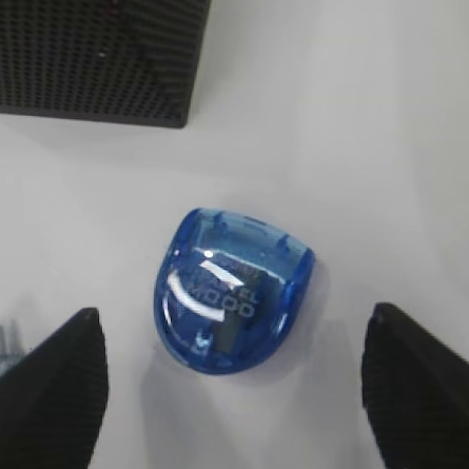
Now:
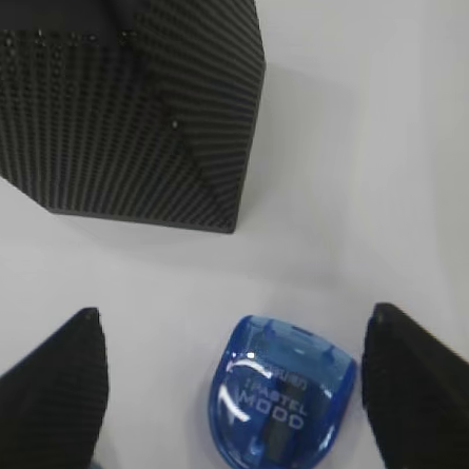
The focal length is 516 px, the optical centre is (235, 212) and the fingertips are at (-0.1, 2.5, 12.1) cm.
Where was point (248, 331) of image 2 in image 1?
[196, 224]
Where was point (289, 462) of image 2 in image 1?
[240, 351]
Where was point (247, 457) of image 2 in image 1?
[194, 350]
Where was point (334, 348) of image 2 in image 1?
[288, 237]
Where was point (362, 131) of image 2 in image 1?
[326, 13]
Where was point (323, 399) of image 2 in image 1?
[275, 286]
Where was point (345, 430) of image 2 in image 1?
[301, 316]
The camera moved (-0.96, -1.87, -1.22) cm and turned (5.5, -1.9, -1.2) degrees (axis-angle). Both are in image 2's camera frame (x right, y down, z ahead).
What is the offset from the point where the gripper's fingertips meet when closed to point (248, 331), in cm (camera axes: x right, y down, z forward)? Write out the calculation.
In image 1: (196, 224)
Lens distortion: small
Without the rotation = (196, 224) rotated by (-5.5, 1.9, 1.2) degrees = (212, 273)
Parallax in y = 273 - 331 = -58 px
Pixels from centre = 273 - 212 = 61 px
Depth = (focal length * move down - pixels from centre * move ahead) / parallax = (516 * (-1.87) - 61 * (-1.22)) / (-58) = (-964.92 - (-74.42)) / (-58) = -890.5 / (-58) = 15.4 cm
Right of the camera = (x - centre x) * depth / focal length = (248 - 235) * 15.4 / 516 = 0.4 cm
Down from the camera = (y - centre y) * depth / focal length = (331 - 212) * 15.4 / 516 = 3.6 cm
From the fingertips = (right, down, depth) - fingertips = (0.4, 3.6, 15.4) - (-0.1, 2.5, 12.1) = (0.5, 1.1, 3.3) cm
If I closed now, would that point be between the fingertips? no
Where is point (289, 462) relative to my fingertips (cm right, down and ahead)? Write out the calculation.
In image 1: (240, 351)
Lens distortion: small
Without the rotation = (240, 351) rotated by (-5.5, 1.9, 1.2) degrees = (254, 406)
Parallax in y = 406 - 462 = -56 px
Pixels from centre = 406 - 212 = 194 px
Depth = (focal length * move down - pixels from centre * move ahead) / parallax = (516 * (-1.87) - 194 * (-1.22)) / (-56) = (-964.92 - (-236.68)) / (-56) = -728.24 / (-56) = 13.0 cm
Right of the camera = (x - centre x) * depth / focal length = (289 - 235) * 13.0 / 516 = 1.4 cm
Down from the camera = (y - centre y) * depth / focal length = (462 - 212) * 13.0 / 516 = 6.3 cm
From the fingertips = (right, down, depth) - fingertips = (1.4, 6.3, 13.0) - (-0.1, 2.5, 12.1) = (1.5, 3.8, 0.9) cm
If I closed now, would that point be between the fingertips? no
